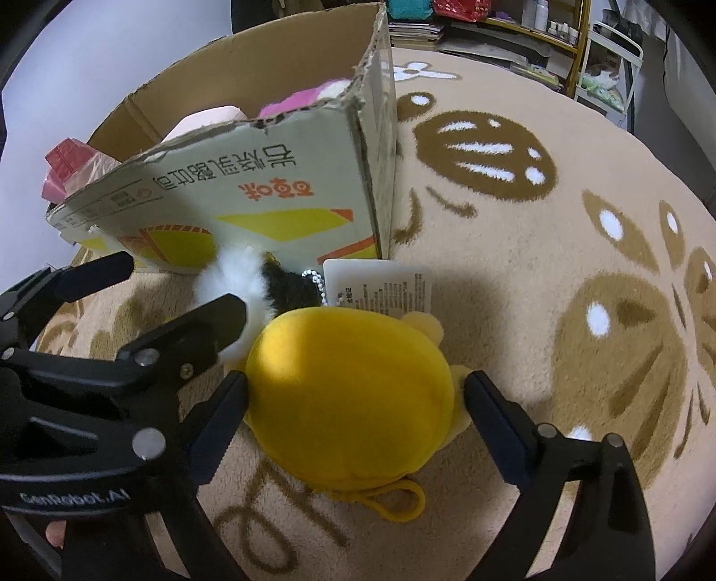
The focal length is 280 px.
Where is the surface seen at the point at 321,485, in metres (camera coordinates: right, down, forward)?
(-0.014, 0.073, 0.088)

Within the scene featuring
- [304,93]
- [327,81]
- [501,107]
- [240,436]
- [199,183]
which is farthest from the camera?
[501,107]

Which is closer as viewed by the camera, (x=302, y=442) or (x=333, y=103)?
(x=333, y=103)

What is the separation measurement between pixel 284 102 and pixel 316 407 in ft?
0.43

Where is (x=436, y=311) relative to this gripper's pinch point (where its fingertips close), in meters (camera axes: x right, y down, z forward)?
(0.040, -0.029, 0.009)

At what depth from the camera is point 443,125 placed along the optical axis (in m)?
0.19

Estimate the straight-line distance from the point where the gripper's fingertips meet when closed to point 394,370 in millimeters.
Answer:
47

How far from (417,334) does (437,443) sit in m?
0.04

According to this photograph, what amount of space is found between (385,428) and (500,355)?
0.08 meters

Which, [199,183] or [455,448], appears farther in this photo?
[455,448]

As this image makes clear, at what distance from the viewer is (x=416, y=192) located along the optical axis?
6.68 inches

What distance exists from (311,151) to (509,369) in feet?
0.42

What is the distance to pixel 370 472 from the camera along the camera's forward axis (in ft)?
0.27

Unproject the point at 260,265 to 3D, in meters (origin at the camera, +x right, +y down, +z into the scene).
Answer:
(-0.045, -0.014, 0.122)

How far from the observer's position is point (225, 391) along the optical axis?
8.2 cm

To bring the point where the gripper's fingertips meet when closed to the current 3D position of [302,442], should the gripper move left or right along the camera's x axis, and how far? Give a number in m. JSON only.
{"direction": "left", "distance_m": 0.020}

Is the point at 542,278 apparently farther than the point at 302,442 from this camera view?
Yes

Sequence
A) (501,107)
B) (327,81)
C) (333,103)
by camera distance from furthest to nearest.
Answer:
(501,107) → (327,81) → (333,103)

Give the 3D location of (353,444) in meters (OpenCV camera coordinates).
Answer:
(-0.001, 0.050, 0.083)

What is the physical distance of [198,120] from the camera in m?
0.15

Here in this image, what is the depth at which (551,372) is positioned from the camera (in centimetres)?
11.6

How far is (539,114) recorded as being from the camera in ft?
0.64

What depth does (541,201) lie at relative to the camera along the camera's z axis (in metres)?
0.15

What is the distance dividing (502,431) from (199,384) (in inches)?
6.24

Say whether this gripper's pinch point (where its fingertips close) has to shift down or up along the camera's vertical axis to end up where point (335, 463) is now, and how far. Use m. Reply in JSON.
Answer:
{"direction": "down", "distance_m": 0.022}

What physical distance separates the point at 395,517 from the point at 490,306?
0.390 feet

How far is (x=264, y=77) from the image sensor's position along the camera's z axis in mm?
150
